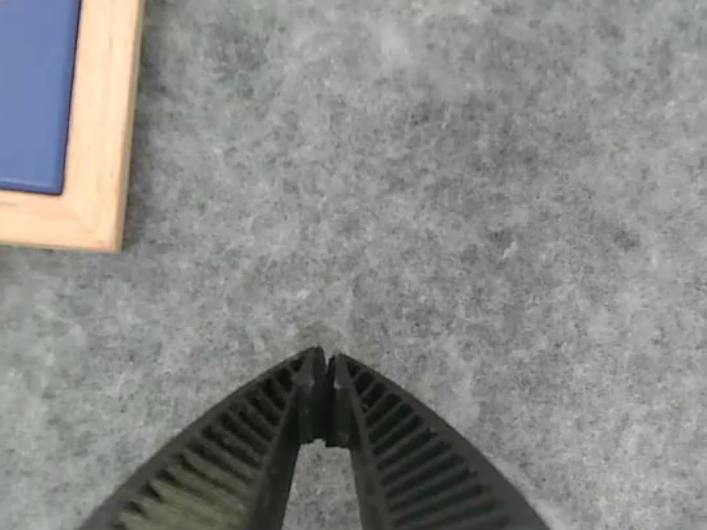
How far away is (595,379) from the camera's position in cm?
14.8

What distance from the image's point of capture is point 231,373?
0.128 meters

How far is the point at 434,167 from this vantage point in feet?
0.459

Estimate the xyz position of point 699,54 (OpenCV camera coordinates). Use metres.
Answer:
(0.094, -0.057, 0.158)

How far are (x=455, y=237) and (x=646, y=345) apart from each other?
6.0 cm

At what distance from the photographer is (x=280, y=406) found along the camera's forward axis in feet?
0.376

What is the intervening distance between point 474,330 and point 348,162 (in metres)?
0.050

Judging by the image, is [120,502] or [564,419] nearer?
[120,502]

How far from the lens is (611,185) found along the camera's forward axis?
0.150m

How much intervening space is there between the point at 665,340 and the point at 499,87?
0.259ft

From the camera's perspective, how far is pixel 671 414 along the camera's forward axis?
15.2 cm

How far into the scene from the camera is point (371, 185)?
0.137 m

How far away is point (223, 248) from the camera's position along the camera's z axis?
0.129m

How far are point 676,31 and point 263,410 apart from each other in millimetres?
144

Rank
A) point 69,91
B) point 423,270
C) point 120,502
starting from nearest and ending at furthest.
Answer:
point 120,502 < point 69,91 < point 423,270

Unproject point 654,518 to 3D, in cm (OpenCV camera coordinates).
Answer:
(7.8, 6.6, 15.0)

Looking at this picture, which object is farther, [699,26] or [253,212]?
[699,26]

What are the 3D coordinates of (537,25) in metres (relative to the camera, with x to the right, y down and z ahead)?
(0.046, -0.060, 0.147)

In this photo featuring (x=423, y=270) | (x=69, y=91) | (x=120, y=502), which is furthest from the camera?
(x=423, y=270)

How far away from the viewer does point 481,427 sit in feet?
0.461

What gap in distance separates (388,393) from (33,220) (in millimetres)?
76

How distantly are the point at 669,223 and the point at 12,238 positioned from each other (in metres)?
0.154
